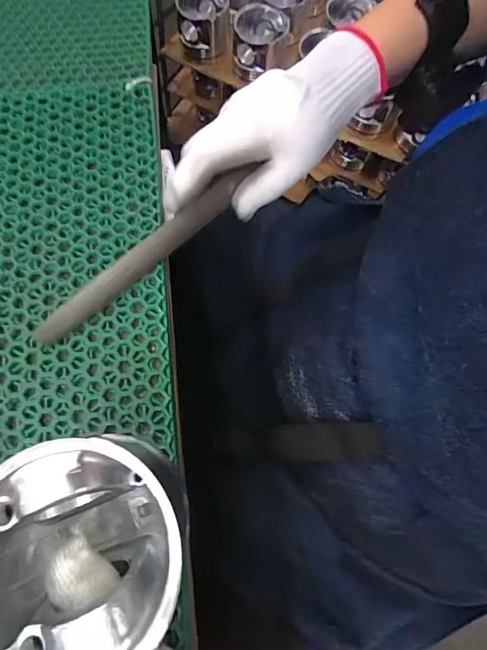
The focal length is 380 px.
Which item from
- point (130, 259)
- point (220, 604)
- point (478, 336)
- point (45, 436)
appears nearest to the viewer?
point (478, 336)

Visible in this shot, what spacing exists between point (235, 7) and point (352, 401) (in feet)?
2.577

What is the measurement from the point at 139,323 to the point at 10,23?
329 mm

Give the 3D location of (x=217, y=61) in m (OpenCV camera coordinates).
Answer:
(-0.054, -0.498, 0.702)

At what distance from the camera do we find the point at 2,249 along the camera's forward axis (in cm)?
26.7

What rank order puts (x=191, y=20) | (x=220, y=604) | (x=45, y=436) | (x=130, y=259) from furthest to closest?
1. (x=191, y=20)
2. (x=220, y=604)
3. (x=130, y=259)
4. (x=45, y=436)

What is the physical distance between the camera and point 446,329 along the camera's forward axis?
0.642ft

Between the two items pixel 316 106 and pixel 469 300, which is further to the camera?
pixel 316 106

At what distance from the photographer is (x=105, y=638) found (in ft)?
0.480

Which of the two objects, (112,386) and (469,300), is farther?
(112,386)

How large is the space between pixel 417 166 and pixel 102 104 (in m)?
0.253

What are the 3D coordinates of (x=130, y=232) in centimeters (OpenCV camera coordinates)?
(-8.8, -7.1, 28.2)

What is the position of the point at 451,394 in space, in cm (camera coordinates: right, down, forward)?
(9.6, 3.3, 19.3)

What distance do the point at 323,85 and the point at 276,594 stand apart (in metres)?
0.442

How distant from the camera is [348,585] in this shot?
36.2 centimetres

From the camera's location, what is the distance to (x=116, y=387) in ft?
0.821

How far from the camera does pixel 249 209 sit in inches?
11.35

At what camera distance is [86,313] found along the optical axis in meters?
0.259

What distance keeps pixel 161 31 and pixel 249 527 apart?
858mm

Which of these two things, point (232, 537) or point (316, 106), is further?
point (232, 537)

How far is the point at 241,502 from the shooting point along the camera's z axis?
44.3cm

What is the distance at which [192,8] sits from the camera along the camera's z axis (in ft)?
2.220

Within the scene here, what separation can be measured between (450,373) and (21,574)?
22.8 centimetres
